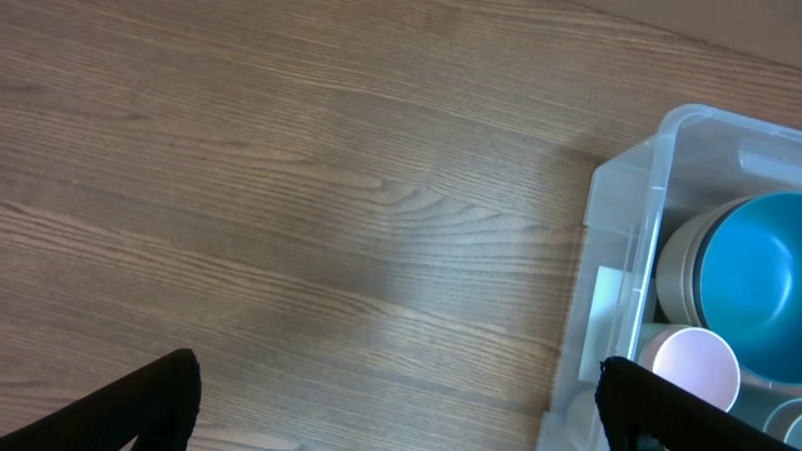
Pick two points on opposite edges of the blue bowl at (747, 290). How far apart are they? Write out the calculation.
True size: about 15.8 cm
Opposite edges: (748, 202), (748, 368)
Size in the image = 368 - 202 = 166 px
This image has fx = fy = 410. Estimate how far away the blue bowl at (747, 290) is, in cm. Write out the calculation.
Depth = focal length * true size / size in the image = 410 * 15.8 / 166 = 39.0 cm
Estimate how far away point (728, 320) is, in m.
0.417
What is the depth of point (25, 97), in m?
0.417
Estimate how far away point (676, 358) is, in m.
0.333
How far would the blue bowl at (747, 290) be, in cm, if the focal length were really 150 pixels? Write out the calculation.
Depth = focal length * true size / size in the image = 150 * 15.8 / 166 = 14.3 cm
